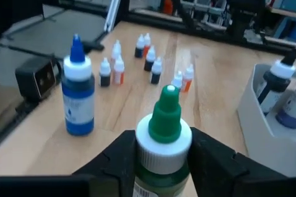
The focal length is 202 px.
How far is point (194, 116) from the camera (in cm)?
31.5
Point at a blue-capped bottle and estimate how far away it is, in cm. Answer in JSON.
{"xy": [78, 95], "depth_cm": 21.1}
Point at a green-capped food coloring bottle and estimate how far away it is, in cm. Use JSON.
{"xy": [161, 150], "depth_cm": 8.7}
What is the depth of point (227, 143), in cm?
27.9
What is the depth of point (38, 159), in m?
0.217
